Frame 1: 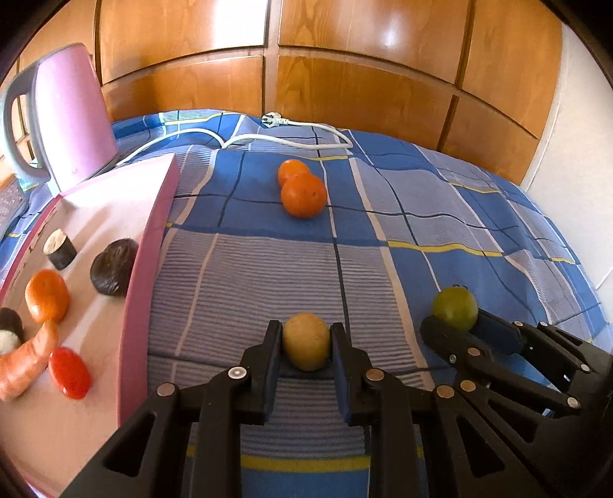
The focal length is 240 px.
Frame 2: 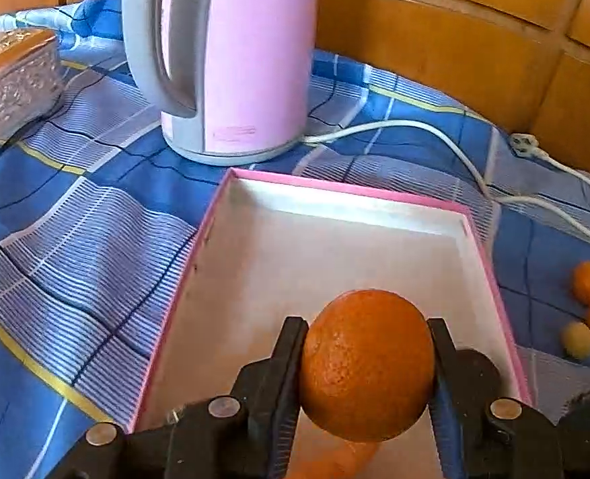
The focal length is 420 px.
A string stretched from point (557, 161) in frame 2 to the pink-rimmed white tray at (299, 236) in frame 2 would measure 39.7 centimetres.
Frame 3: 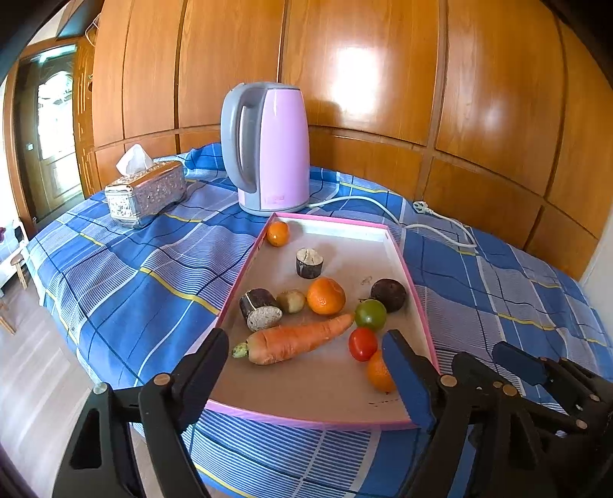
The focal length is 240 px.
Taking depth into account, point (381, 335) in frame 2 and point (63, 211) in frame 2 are 29.6 centimetres apart.
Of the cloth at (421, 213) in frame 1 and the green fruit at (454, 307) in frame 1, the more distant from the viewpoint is the cloth.
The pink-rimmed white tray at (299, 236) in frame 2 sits 29.8 centimetres from the camera.
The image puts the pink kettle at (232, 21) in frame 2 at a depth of 27.2 centimetres.
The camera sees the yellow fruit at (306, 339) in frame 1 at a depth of 10.5 centimetres.
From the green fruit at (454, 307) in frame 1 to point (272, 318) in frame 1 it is 11.0 centimetres.
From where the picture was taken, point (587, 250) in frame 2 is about 32.5 centimetres away.
